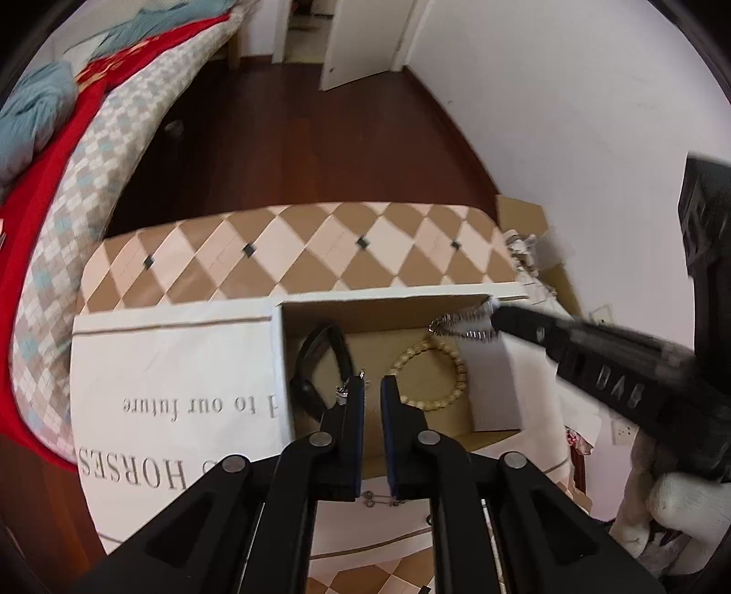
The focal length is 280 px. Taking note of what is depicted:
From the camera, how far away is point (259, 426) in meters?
0.211

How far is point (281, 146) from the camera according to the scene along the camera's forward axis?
95.2 centimetres

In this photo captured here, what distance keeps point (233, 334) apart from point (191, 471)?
0.135m

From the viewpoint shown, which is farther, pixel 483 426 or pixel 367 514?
pixel 483 426

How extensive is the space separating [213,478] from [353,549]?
0.218m

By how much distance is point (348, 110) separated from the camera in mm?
1155

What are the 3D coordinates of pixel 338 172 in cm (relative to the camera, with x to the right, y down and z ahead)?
(-10.9, -51.6, 95.8)

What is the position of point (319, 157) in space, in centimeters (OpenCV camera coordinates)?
(-18.6, -59.1, 96.8)

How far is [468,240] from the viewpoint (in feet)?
1.127

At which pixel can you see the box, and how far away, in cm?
(320, 309), 19.9 cm

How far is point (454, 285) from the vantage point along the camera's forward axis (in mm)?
309

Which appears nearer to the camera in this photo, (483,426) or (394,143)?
(483,426)

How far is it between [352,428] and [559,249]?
3.108 ft

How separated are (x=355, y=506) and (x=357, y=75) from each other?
6.452 feet

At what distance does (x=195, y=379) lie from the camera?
0.691 feet

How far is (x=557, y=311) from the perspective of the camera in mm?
698

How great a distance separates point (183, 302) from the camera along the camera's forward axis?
232mm

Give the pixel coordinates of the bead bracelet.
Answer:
[432,373]

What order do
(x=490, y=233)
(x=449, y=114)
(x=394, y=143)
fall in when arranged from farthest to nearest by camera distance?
(x=449, y=114)
(x=394, y=143)
(x=490, y=233)
